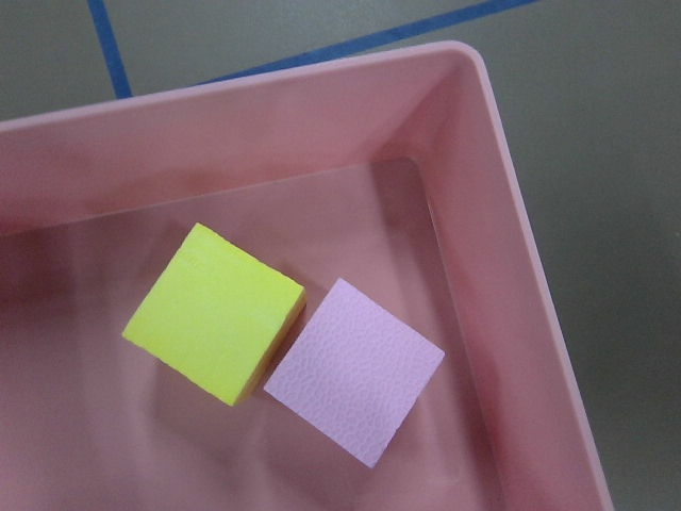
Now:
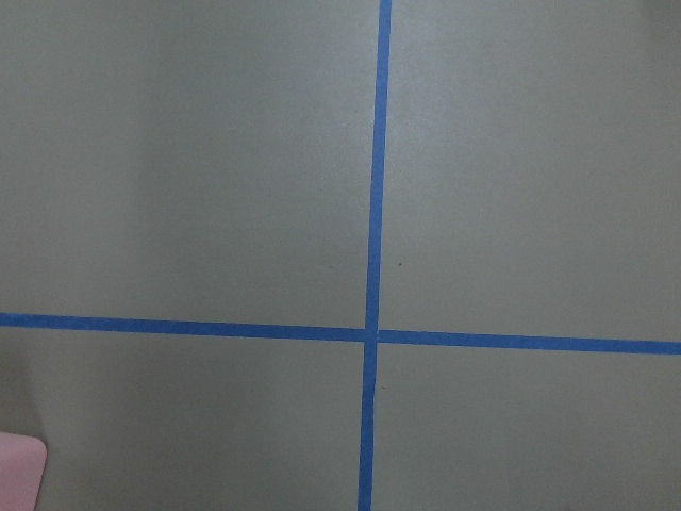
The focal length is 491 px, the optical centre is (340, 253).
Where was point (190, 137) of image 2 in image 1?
out of view
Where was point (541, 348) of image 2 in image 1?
out of view
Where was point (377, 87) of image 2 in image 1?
out of view
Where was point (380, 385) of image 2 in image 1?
out of view
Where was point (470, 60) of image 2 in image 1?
out of view
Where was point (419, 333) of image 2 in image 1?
out of view
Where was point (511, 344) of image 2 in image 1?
out of view
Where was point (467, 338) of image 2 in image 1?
out of view
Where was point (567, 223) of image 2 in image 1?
out of view
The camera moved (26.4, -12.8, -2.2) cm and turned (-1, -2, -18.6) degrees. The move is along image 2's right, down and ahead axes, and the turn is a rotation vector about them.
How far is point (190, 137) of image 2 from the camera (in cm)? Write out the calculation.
Same point in image 1: out of view, so can't triangulate
Estimated depth ~ 39.6 cm
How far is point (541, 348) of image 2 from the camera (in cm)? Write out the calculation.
Same point in image 1: out of view, so can't triangulate
Estimated depth ~ 38.3 cm
